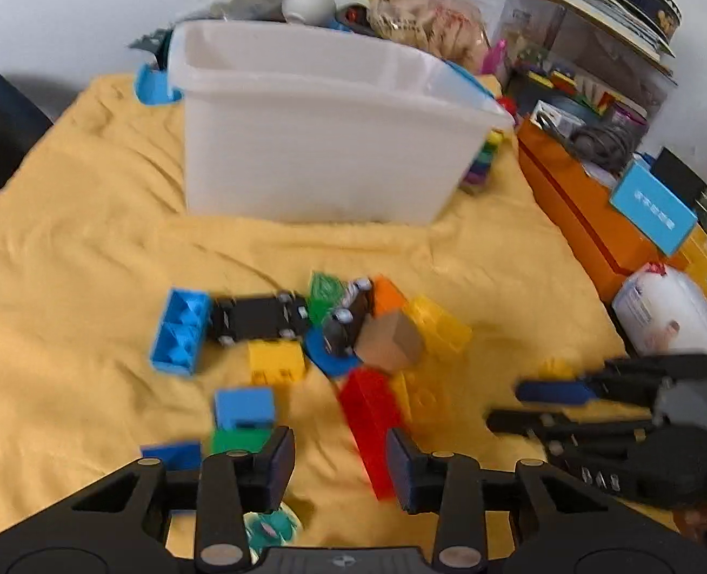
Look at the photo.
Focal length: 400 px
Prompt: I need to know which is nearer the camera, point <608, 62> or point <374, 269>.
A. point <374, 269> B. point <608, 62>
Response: A. point <374, 269>

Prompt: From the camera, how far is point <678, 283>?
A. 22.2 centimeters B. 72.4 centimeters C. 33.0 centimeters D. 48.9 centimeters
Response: C. 33.0 centimeters

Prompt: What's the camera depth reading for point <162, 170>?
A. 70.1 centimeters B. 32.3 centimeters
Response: B. 32.3 centimeters

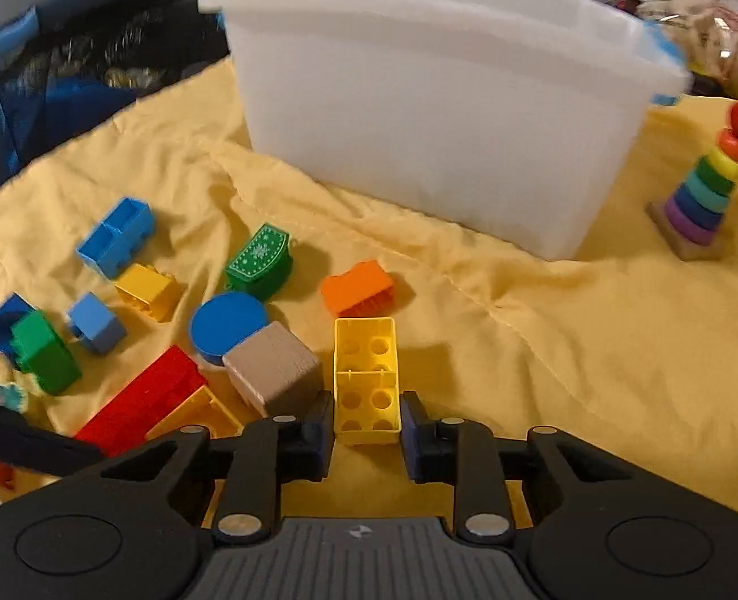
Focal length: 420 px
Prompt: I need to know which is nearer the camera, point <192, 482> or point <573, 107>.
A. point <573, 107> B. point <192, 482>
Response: B. point <192, 482>

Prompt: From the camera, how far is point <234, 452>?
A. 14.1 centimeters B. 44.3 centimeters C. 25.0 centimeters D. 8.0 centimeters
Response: D. 8.0 centimeters

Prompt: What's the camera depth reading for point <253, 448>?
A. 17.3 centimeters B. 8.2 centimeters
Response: B. 8.2 centimeters

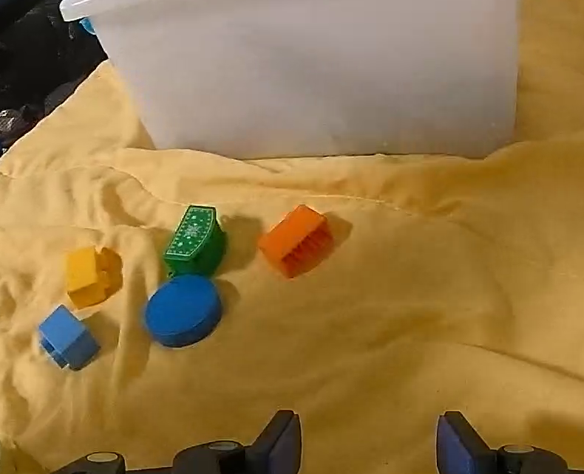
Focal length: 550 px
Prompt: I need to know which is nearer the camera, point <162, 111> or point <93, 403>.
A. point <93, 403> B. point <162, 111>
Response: A. point <93, 403>

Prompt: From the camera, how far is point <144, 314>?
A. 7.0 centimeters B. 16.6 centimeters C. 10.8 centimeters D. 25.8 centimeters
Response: D. 25.8 centimeters

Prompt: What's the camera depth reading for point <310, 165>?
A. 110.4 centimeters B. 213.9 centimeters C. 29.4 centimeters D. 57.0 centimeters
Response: C. 29.4 centimeters

